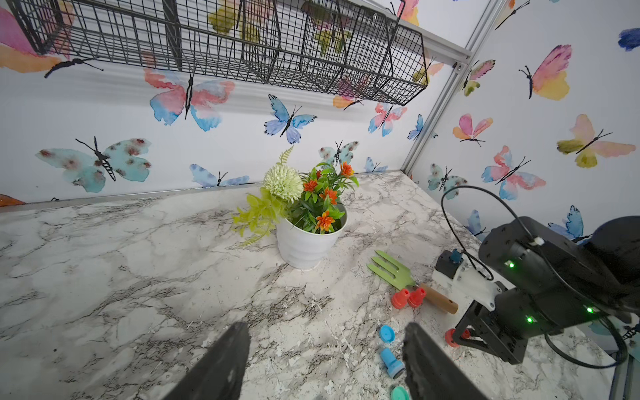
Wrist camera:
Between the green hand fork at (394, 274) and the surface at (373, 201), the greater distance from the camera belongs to the surface at (373, 201).
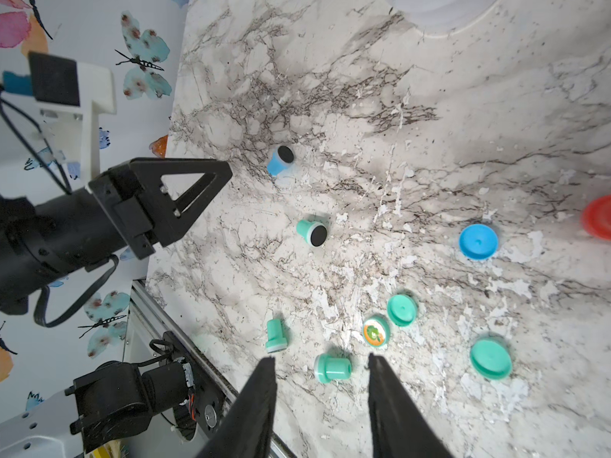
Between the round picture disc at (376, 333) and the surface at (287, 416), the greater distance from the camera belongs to the surface at (287, 416).
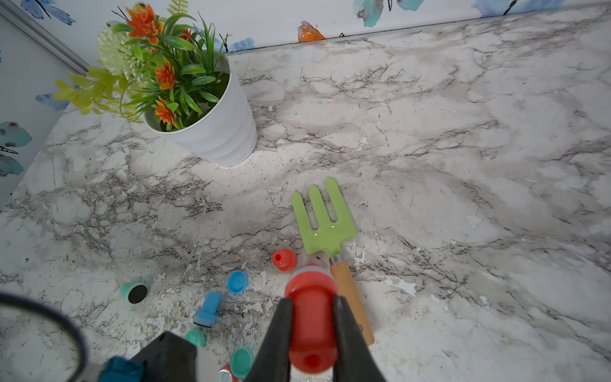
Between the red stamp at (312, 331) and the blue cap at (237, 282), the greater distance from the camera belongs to the blue cap.
